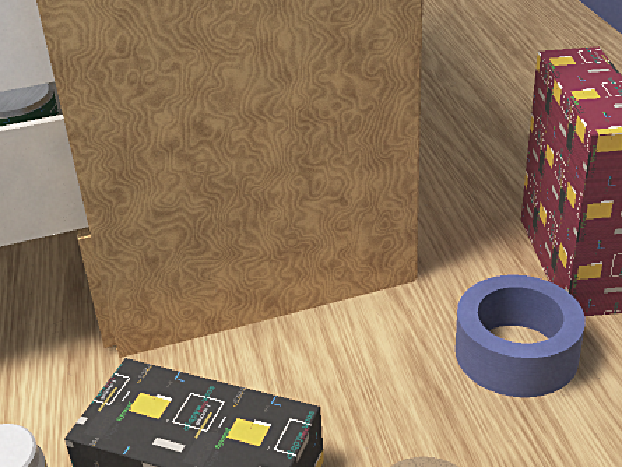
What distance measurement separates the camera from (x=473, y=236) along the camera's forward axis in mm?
1008

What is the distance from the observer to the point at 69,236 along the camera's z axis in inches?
41.17

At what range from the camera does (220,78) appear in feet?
2.466

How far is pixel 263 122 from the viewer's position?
0.788 meters

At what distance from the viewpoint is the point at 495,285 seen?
86.5 cm

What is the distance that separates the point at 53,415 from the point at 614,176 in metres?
0.539

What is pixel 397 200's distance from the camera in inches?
34.81

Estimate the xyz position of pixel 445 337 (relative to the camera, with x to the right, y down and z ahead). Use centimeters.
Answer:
(12.8, 10.0, 88.2)

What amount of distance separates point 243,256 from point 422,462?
0.817 feet

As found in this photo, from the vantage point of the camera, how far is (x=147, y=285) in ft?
2.769

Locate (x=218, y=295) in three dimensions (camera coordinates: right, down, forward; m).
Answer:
(-0.088, 0.059, 0.878)

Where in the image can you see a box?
[589,176]

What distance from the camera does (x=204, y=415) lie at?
72.8 centimetres
